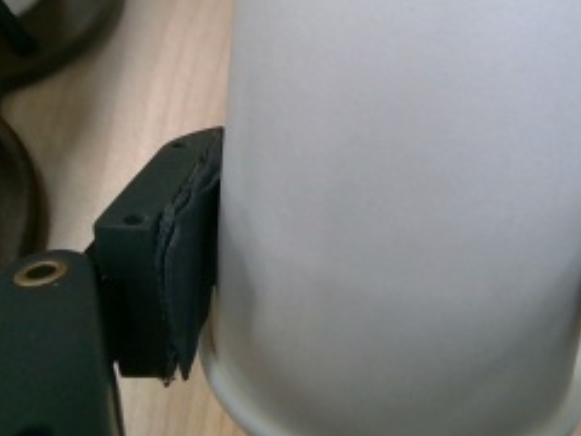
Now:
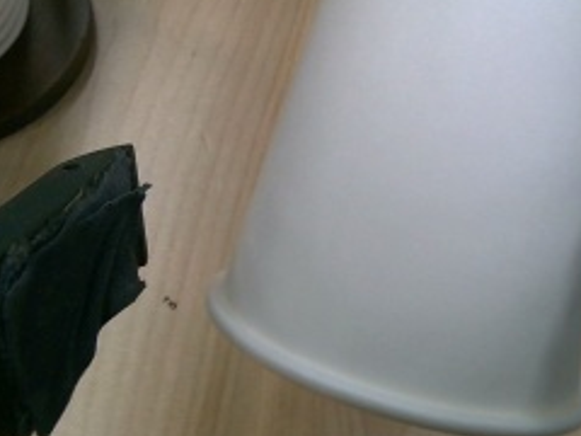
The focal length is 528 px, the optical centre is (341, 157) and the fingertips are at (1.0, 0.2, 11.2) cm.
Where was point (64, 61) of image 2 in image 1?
[95, 2]
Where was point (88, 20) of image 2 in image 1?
out of view
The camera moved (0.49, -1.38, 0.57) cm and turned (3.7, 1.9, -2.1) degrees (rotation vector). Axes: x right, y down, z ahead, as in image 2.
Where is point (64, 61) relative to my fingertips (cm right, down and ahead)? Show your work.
Match in image 1: (95, 2)
Lens distortion: small
With the camera's turn undone = (95, 2) rotated by (-3.7, -1.9, 2.1) degrees = (83, 27)
Parallax in y = 27 - 61 = -34 px
Pixels from centre = 27 - 157 = -130 px
Depth = (focal length * move down - pixels from centre * move ahead) / parallax = (528 * (-1.38) - (-130) * 0.57) / (-34) = (-728.64 - (-74.1)) / (-34) = -654.54 / (-34) = 19.3 cm
Right of the camera = (x - centre x) * depth / focal length = (64 - 341) * 19.3 / 528 = -10.1 cm
Down from the camera = (y - centre y) * depth / focal length = (61 - 157) * 19.3 / 528 = -3.5 cm
From the fingertips = (right, down, depth) - fingertips = (-10.1, -3.5, 19.3) - (1.0, 0.2, 11.2) = (-11.1, -3.7, 8.1) cm
Between the fingers? no
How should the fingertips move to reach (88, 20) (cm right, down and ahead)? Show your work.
Match in image 1: out of view, so can't triangulate
Estimated depth ~ 20.3 cm
Right of the camera = (x - centre x) * depth / focal length = (88 - 341) * 20.3 / 528 = -9.7 cm
Down from the camera = (y - centre y) * depth / focal length = (20 - 157) * 20.3 / 528 = -5.3 cm
From the fingertips = (right, down, depth) - fingertips = (-9.7, -5.3, 20.3) - (1.0, 0.2, 11.2) = (-10.7, -5.5, 9.1) cm
Between the fingers? no
